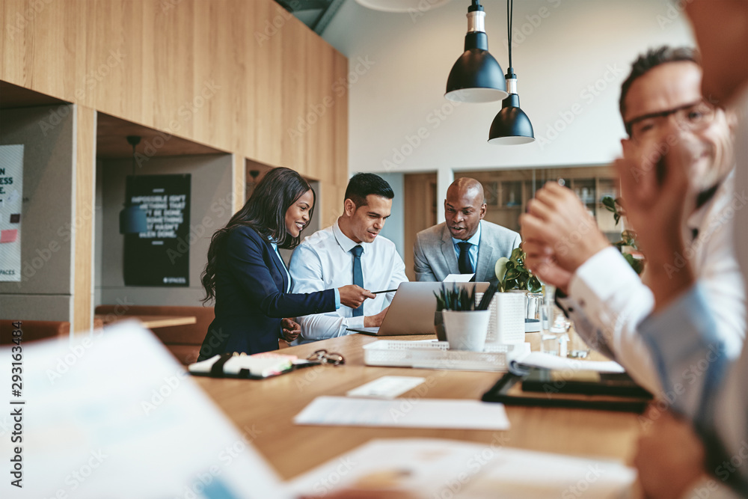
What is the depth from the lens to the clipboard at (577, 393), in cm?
99.5
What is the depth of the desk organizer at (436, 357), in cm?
137.8
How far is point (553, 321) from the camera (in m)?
1.550
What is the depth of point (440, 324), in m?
1.543
